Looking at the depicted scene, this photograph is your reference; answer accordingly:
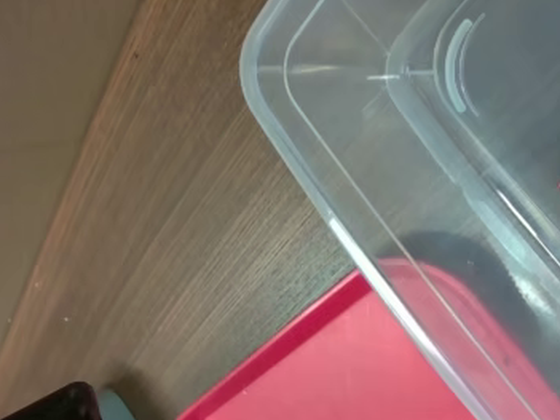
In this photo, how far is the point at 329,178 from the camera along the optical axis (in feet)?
0.53

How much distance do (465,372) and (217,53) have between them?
9.21 inches

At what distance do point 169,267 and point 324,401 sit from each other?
14.7 centimetres

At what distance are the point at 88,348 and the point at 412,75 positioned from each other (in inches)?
15.43

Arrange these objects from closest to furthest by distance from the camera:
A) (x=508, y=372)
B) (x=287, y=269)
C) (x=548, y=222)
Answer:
(x=548, y=222)
(x=508, y=372)
(x=287, y=269)

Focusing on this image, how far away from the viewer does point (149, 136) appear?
365mm

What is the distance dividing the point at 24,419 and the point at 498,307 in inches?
8.20

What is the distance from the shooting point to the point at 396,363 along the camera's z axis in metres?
0.28

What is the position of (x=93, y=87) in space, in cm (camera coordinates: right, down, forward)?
(-12.4, -8.3, 36.8)

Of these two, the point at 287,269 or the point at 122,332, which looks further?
the point at 122,332

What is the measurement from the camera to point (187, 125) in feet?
1.11

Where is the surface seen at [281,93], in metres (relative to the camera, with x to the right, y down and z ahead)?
(0.001, -0.038, 0.169)

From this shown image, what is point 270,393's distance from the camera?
1.152ft

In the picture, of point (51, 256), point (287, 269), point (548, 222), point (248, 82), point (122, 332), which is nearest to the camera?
point (248, 82)

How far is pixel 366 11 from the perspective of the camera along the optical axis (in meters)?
0.18

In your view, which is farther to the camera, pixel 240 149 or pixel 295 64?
pixel 240 149

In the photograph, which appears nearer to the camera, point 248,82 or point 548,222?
point 248,82

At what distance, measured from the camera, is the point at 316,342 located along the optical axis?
0.32 meters

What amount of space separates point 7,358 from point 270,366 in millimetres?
391

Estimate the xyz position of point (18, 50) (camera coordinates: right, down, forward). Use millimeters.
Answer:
(-143, -88, 307)

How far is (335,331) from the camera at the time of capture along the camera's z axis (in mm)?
303

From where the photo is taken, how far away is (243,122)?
1.018 ft

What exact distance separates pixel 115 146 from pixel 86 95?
39 mm
